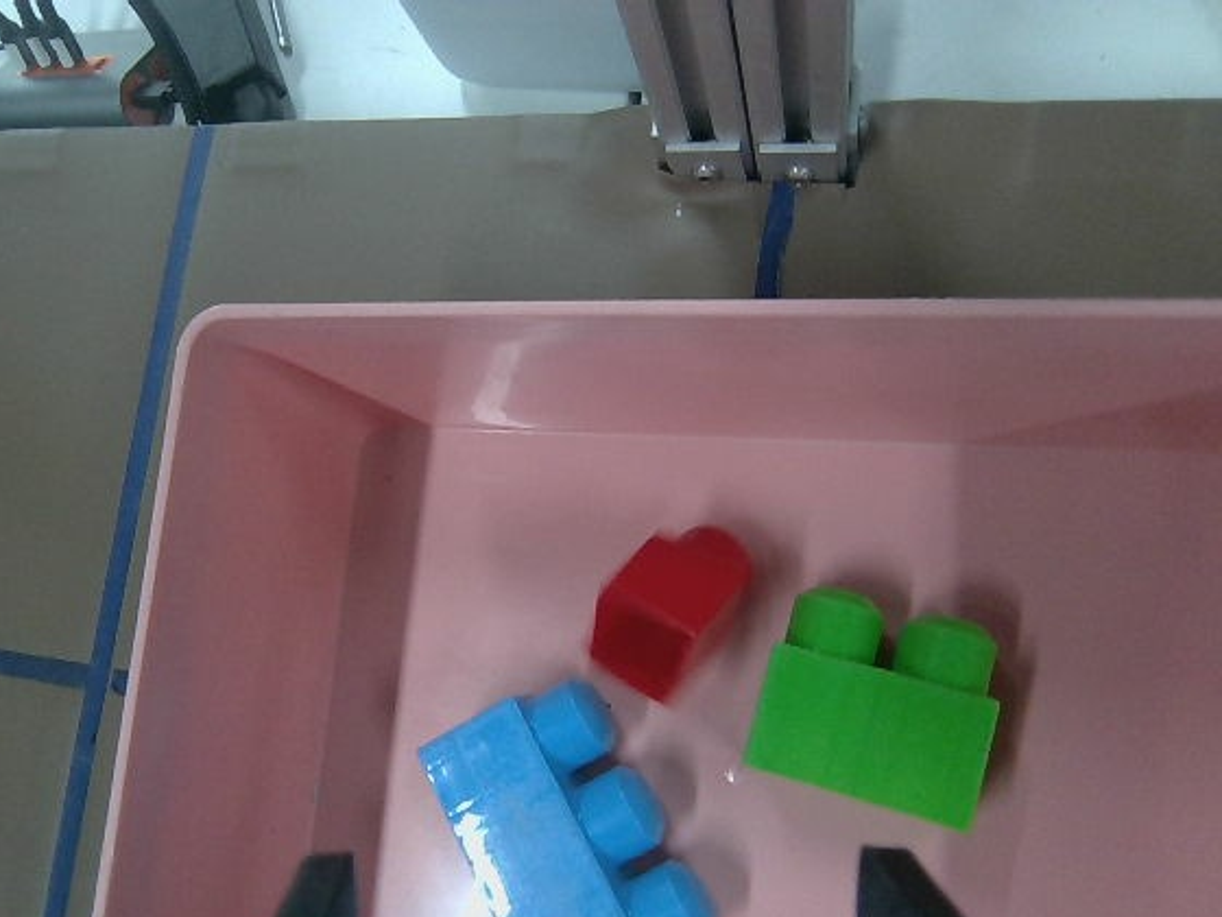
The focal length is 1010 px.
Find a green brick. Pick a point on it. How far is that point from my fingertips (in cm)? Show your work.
Where the fingertips would meet: at (602, 889), depth: about 16.0 cm
Green brick: at (900, 736), depth: about 28.7 cm
Forward = object depth - fingertip depth = 28.7 - 16.0 = 12.7 cm
Right of the fingertips: about 9.3 cm
Down from the fingertips: about 0.3 cm
Distance = sqrt(forward^2 + right^2 + down^2) = sqrt(12.7^2 + 9.3^2 + 0.3^2) = 15.7 cm
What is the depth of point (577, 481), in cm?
35.9
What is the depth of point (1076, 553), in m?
0.31
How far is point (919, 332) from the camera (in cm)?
24.6
